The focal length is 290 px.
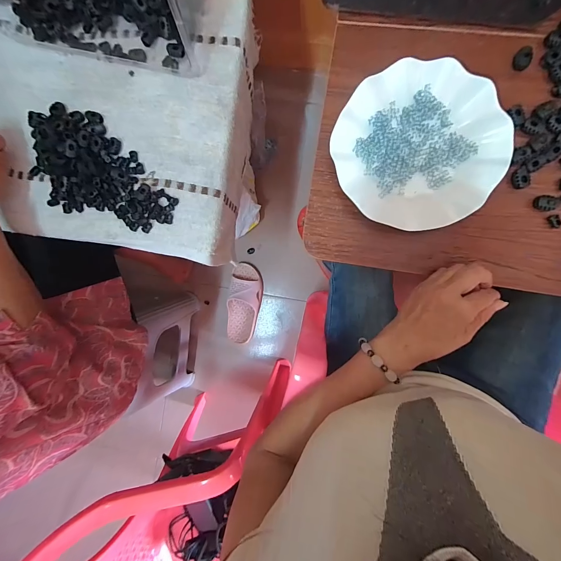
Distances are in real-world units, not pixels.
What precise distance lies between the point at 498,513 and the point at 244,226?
29.30 inches

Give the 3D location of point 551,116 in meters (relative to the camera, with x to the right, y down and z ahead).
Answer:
(0.300, -0.182, 0.316)

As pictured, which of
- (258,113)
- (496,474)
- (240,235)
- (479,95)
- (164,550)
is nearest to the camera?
(496,474)

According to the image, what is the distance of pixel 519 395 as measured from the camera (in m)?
0.43

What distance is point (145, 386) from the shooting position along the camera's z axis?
2.131 ft

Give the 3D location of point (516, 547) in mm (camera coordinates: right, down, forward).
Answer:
(125, 141, 151)

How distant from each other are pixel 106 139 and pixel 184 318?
506mm

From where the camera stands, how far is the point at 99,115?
0.40m

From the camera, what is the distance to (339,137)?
12.93 inches

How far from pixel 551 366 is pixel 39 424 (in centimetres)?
74.7

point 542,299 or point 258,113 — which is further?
point 258,113

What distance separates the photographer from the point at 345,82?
1.138ft

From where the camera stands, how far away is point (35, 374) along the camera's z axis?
344 millimetres

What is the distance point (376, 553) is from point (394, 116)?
0.40 metres

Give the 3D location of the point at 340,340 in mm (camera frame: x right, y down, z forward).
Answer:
(94, 95, 452)

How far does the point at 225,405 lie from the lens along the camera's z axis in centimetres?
82.4

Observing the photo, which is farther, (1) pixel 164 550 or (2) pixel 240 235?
(2) pixel 240 235

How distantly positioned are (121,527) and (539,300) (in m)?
0.76

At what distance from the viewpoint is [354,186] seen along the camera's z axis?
333 mm

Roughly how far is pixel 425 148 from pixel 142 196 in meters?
0.36

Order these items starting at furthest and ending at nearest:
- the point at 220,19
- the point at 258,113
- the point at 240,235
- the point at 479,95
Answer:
the point at 240,235, the point at 258,113, the point at 220,19, the point at 479,95

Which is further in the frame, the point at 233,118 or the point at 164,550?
the point at 164,550

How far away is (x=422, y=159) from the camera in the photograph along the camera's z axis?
33.4 centimetres
